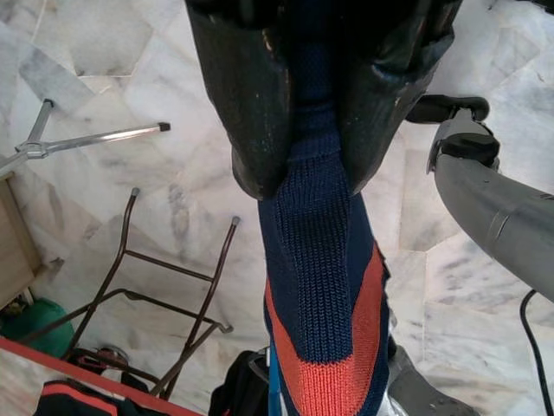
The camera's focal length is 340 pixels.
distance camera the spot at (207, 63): 6.2 cm
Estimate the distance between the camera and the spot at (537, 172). 82.2 cm
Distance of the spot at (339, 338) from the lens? 7.6 cm
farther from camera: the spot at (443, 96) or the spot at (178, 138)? The spot at (178, 138)
